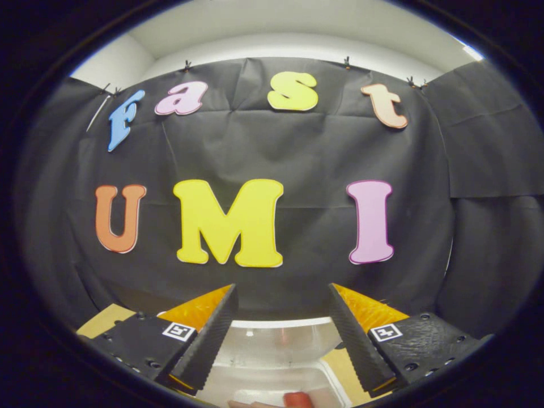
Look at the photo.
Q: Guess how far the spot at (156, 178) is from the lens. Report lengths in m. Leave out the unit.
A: 0.542
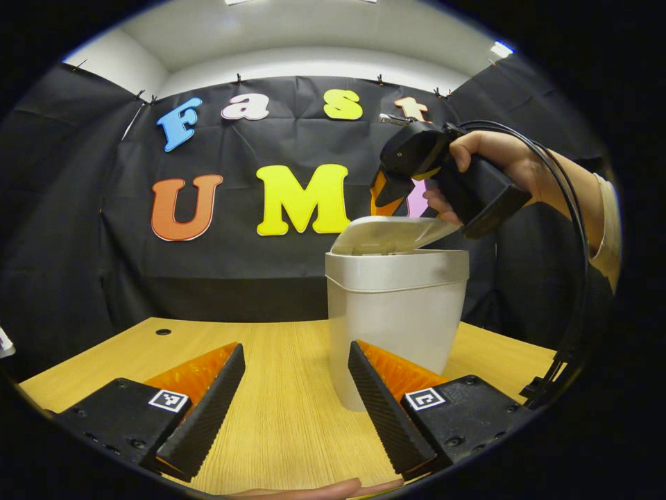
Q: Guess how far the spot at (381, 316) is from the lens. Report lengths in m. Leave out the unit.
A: 0.227
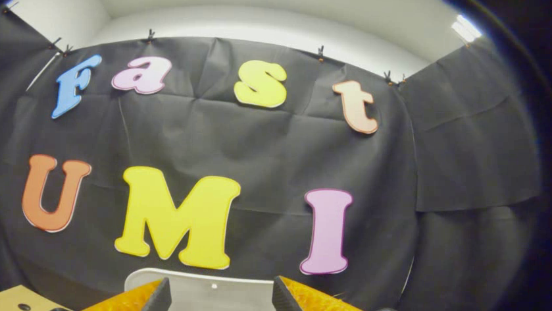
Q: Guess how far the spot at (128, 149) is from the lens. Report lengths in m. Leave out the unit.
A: 0.533
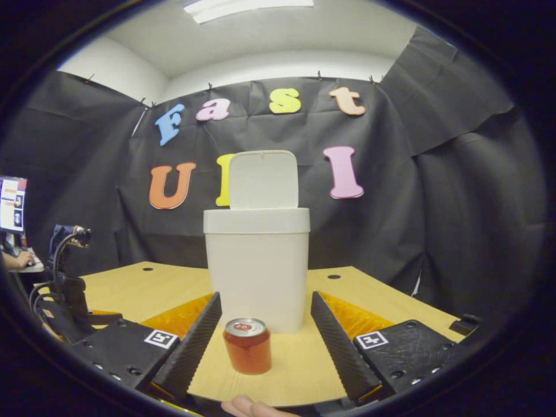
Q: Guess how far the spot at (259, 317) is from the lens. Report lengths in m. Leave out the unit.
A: 0.316
